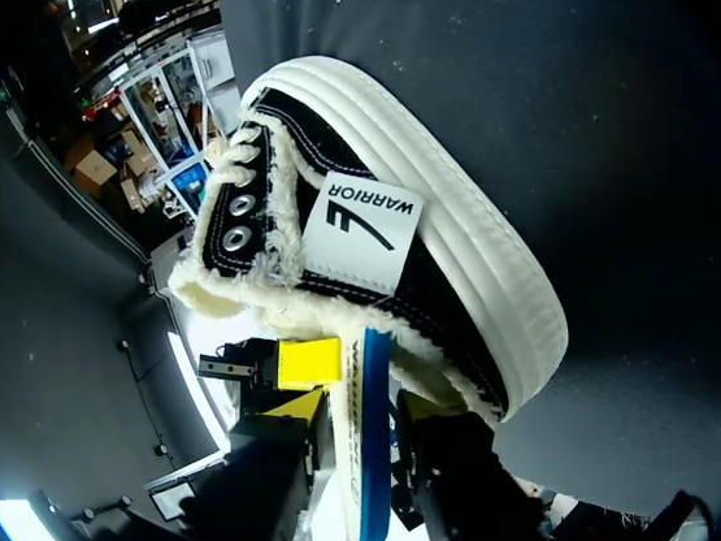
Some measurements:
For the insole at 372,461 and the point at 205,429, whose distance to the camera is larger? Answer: The point at 205,429, by depth.
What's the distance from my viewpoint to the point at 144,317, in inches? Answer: Roughly 111.0 in.
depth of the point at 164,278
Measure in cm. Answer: Maybe 303.2 cm.
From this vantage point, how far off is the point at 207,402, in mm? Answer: 2717 mm.
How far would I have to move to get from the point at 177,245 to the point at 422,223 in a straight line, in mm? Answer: 4065 mm or so.
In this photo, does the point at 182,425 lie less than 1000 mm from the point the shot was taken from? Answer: nope
